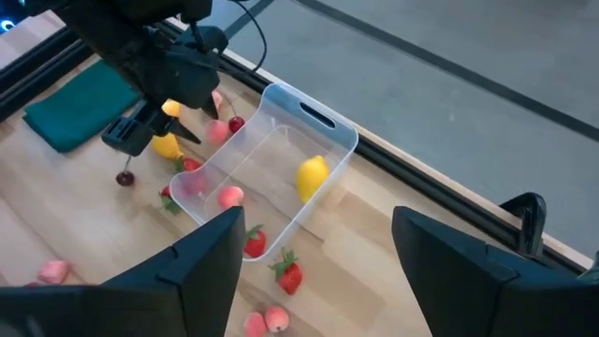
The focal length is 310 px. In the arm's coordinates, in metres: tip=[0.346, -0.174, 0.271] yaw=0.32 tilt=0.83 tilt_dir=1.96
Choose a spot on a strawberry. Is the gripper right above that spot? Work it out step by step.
Strawberry: at (287, 271)
Where the gripper would land: (326, 290)
Error right in the picture ~ -0.043 m
Error up in the picture ~ 0.020 m
Picture right, in the arm's axes = (cos(yaw), sin(yaw)) = (cos(0.32), sin(0.32)) = (0.949, 0.315)
Picture up, in the arm's axes = (-sin(yaw), cos(yaw)) = (-0.315, 0.949)
Move = error right * picture right + error up * picture up = -0.043 * (0.949, 0.315) + 0.020 * (-0.315, 0.949) = (-0.047, 0.005) m
Target = tip + move = (0.346, -0.174) + (-0.047, 0.005) = (0.299, -0.169) m
Length of the move = sqrt((-0.047)**2 + 0.005**2) = 0.047 m
Lined up (within 0.02 m)? 0.047 >= 0.02, so no
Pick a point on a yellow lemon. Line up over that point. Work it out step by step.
Yellow lemon: at (313, 171)
Where the gripper would land: (326, 290)
Error right in the picture ~ -0.012 m
Error up in the picture ~ 0.133 m
Picture right, in the arm's axes = (cos(yaw), sin(yaw)) = (cos(0.32), sin(0.32)) = (0.949, 0.315)
Picture up, in the arm's axes = (-sin(yaw), cos(yaw)) = (-0.315, 0.949)
Move = error right * picture right + error up * picture up = -0.012 * (0.949, 0.315) + 0.133 * (-0.315, 0.949) = (-0.053, 0.122) m
Target = tip + move = (0.346, -0.174) + (-0.053, 0.122) = (0.293, -0.052) m
Length of the move = sqrt((-0.053)**2 + 0.122**2) = 0.133 m
Already lined up (within 0.02 m)? 0.133 >= 0.02, so no
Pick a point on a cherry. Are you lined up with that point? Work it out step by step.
Cherry: at (125, 178)
Where the gripper would land: (326, 290)
Error right in the picture ~ -0.264 m
Error up in the picture ~ 0.140 m
Picture right, in the arm's axes = (cos(yaw), sin(yaw)) = (cos(0.32), sin(0.32)) = (0.949, 0.315)
Picture up, in the arm's axes = (-sin(yaw), cos(yaw)) = (-0.315, 0.949)
Move = error right * picture right + error up * picture up = -0.264 * (0.949, 0.315) + 0.140 * (-0.315, 0.949) = (-0.295, 0.050) m
Target = tip + move = (0.346, -0.174) + (-0.295, 0.050) = (0.051, -0.124) m
Length of the move = sqrt((-0.295)**2 + 0.050**2) = 0.299 m
Lined up (within 0.02 m)? 0.299 >= 0.02, so no
